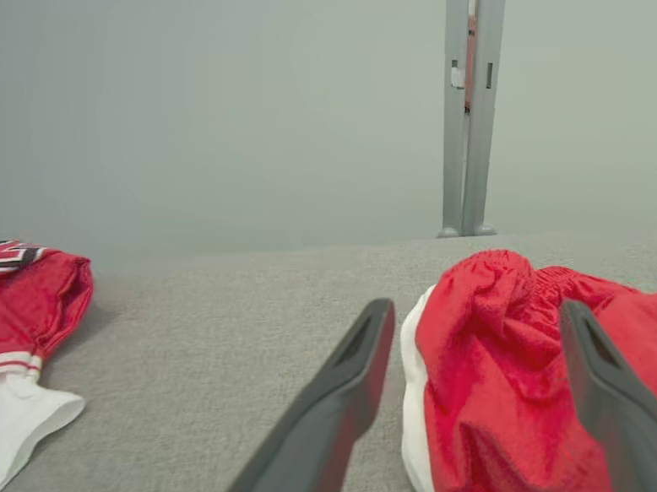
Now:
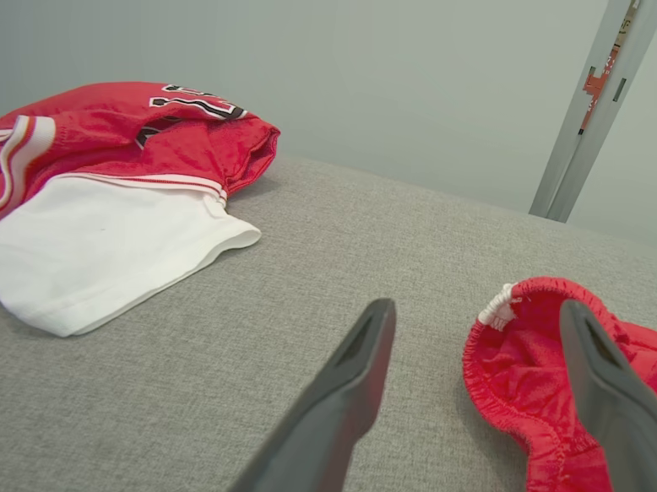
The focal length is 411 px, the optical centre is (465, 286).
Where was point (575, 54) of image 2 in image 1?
[431, 53]
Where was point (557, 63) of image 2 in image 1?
[416, 68]
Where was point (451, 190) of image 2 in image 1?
[354, 226]
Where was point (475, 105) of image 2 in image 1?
[346, 135]
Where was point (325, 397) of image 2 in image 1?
on the gripper
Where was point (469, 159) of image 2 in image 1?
[361, 190]
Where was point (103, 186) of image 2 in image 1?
out of view
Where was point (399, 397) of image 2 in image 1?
out of view
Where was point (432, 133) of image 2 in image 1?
[312, 176]
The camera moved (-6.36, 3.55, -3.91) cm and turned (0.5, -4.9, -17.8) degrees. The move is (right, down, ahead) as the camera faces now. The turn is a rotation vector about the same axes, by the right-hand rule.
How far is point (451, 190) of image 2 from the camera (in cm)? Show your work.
Match in image 1: (354, 226)
Lens distortion: small
With the camera's turn undone = (354, 226) rotated by (-0.5, 4.9, 17.8) degrees = (413, 205)
Disparity in x = 413 − 451 = -38 px
Pixels from centre = 413 − 465 = -52 px
Depth = (focal length × move right − pixels from centre × move ahead) / disparity = (411 × (-6.36) − (-52) × (-3.91)) / (-38) = (-2613.96 − 203.32) / (-38) = -2817.28 / (-38) = 74.1 cm
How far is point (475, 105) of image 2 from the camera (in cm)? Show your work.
Match in image 1: (346, 135)
Lens distortion: small
With the camera's turn undone = (346, 135) rotated by (-0.5, 4.9, 17.8) degrees = (433, 118)
Disparity in x = 433 − 475 = -42 px
Pixels from centre = 433 − 465 = -32 px
Depth = (focal length × move right − pixels from centre × move ahead) / disparity = (411 × (-6.36) − (-32) × (-3.91)) / (-42) = (-2613.96 − 125.12) / (-42) = -2739.08 / (-42) = 65.2 cm
